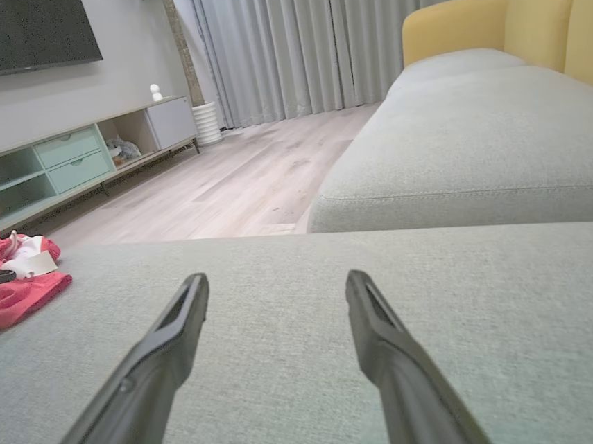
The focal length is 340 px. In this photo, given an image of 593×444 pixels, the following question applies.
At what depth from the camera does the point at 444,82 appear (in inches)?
45.59

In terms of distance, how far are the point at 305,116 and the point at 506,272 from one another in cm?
361.0

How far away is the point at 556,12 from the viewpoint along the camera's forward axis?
124.1 cm

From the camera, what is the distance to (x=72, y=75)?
231.9 cm

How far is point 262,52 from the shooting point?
140.67 inches

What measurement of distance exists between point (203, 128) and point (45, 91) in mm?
1319

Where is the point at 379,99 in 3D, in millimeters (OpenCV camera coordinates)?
(773, -1152, 3412)

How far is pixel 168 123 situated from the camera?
2701 millimetres

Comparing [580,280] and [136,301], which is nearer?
[580,280]

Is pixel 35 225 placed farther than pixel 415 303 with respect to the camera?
Yes

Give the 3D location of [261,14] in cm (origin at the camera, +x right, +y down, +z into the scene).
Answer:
(-33.6, -197.7, 341.9)

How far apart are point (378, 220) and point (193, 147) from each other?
10.117 feet

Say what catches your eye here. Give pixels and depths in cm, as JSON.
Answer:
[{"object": "low TV cabinet", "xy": [57, 165], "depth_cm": 188.0}]

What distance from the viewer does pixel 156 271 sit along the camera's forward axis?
0.343m

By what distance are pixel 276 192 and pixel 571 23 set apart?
119.6cm

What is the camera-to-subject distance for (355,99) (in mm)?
3492

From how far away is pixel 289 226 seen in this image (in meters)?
1.276

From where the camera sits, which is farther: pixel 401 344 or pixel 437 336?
pixel 437 336
